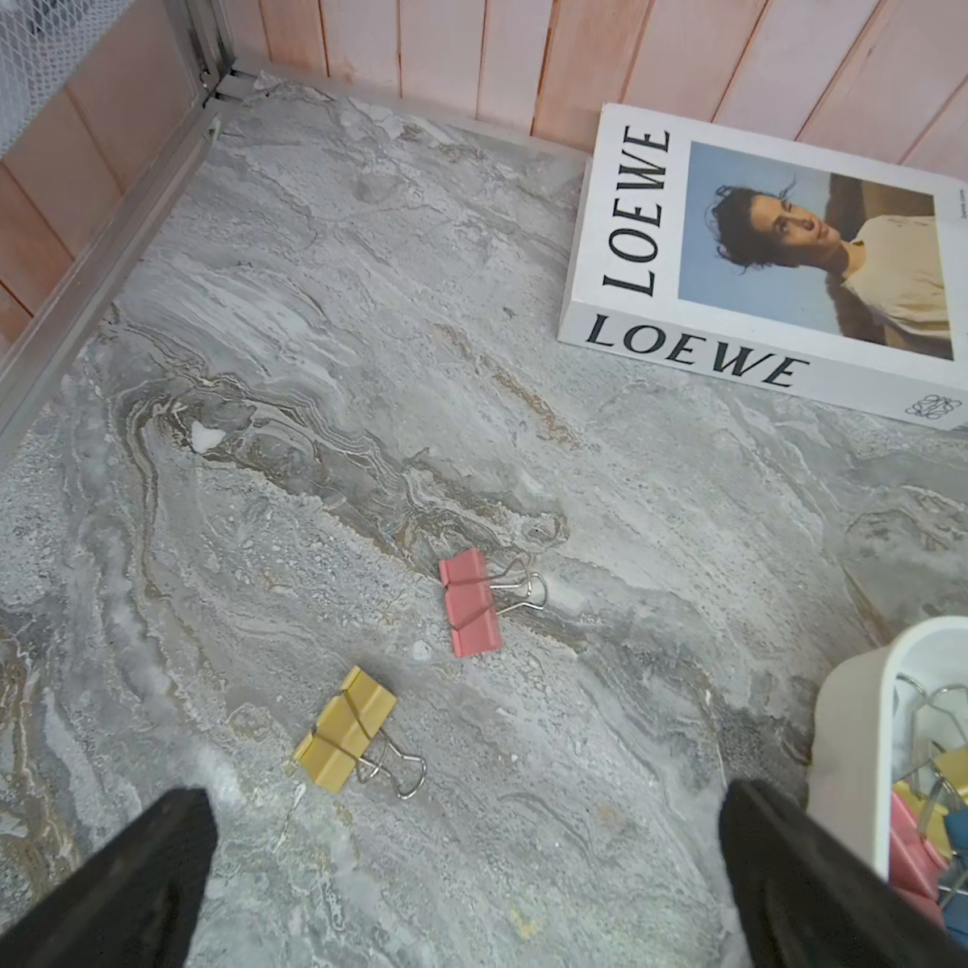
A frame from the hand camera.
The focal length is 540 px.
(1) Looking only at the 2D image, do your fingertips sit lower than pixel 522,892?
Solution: no
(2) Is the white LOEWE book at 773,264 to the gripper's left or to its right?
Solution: right
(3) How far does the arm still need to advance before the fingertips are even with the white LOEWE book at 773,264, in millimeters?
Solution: 310 millimeters
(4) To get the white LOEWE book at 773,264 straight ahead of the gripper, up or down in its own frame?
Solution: up
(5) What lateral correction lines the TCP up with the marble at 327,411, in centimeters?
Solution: left: 8.7 centimeters
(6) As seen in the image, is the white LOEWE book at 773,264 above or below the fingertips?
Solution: above
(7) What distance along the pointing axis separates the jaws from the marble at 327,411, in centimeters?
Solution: 26.3 centimeters
